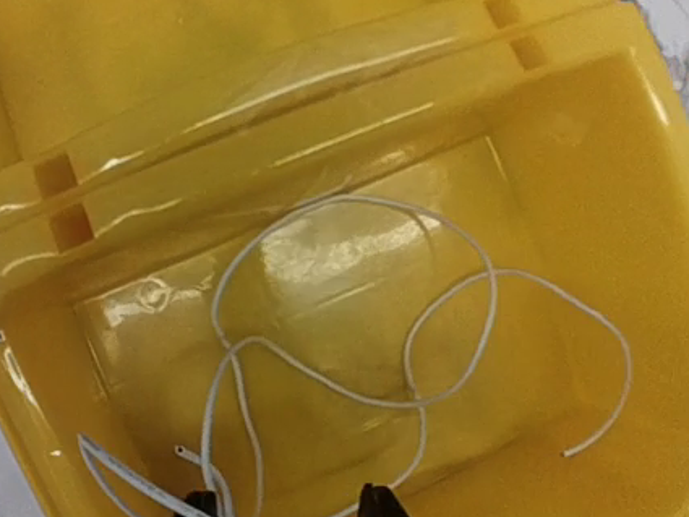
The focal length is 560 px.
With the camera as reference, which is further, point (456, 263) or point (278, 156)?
point (456, 263)

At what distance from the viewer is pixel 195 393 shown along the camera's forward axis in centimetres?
16.1

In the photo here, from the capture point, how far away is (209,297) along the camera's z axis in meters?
0.161

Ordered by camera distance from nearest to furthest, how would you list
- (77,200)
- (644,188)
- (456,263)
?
(77,200) → (644,188) → (456,263)

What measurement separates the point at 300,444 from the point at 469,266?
3.01 inches

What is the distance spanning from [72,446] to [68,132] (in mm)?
95

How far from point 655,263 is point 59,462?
0.150m

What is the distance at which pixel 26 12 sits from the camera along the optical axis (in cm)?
15.3

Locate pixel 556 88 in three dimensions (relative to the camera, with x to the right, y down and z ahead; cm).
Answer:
(5.0, -3.9, 12.1)

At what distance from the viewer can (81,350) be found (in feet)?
0.490

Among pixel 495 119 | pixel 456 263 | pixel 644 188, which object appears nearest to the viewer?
pixel 644 188

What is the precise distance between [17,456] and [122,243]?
0.254 feet

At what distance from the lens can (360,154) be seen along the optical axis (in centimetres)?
9.7

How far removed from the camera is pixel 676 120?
4.09 inches

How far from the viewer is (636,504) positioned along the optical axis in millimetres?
115

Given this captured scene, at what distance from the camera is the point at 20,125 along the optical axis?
15.3 centimetres

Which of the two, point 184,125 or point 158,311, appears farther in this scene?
point 158,311

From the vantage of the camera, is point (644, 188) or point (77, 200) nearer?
point (77, 200)

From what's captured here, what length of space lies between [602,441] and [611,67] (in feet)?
0.345

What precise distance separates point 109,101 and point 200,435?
107 mm

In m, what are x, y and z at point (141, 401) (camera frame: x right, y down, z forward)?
(-0.060, 0.044, 0.158)

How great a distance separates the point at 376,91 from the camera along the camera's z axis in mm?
94

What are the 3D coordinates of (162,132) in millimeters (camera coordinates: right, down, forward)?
(-30, -21, 88)
